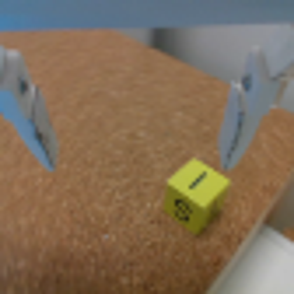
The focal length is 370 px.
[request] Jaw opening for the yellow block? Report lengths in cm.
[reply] around 3.6 cm
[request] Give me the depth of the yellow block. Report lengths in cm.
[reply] around 25.7 cm
